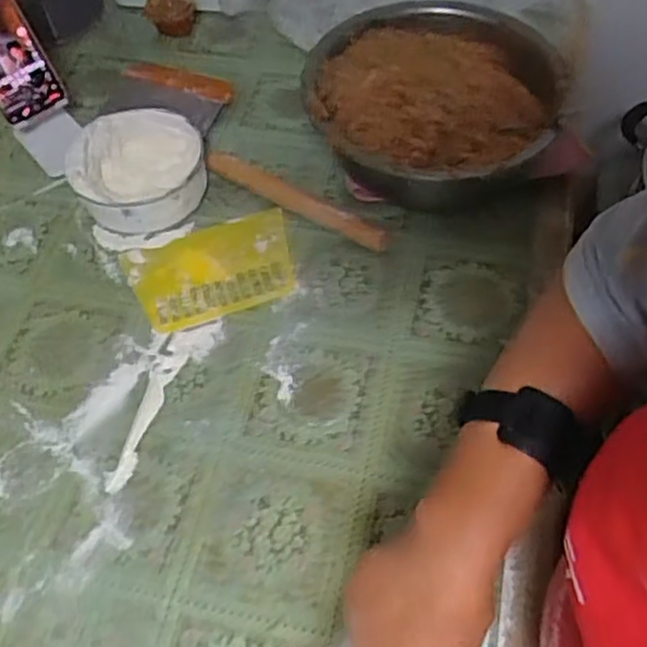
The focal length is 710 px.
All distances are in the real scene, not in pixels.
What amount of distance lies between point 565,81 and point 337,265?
0.978 ft

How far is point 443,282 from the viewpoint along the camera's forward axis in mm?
700

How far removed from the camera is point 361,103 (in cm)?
71.6

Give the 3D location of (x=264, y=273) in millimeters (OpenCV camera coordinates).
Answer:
(-59, -50, 712)

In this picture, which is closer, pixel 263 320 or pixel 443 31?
pixel 263 320

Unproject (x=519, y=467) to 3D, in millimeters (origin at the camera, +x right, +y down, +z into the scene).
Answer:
(106, 78, 386)

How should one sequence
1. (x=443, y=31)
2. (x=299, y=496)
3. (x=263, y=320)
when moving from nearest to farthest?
(x=299, y=496), (x=263, y=320), (x=443, y=31)

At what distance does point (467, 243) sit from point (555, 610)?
379mm

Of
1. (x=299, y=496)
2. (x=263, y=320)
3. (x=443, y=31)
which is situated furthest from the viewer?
(x=443, y=31)

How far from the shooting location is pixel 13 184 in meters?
0.812

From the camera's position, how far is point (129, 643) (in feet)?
1.780

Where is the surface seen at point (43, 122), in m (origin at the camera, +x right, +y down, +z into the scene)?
(-0.313, -0.225, 0.798)

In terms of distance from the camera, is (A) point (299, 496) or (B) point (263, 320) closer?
(A) point (299, 496)

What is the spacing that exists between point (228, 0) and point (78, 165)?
14.39 inches

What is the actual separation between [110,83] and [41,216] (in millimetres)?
193

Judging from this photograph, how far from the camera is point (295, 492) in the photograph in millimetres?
595

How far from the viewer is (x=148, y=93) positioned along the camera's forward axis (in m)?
0.837

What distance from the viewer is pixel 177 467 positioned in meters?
0.615

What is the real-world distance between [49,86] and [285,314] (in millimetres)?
383

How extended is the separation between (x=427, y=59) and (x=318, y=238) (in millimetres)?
227

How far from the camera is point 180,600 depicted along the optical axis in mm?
555

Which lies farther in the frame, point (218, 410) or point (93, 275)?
point (93, 275)

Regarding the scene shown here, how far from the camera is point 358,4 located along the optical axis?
34.53 inches
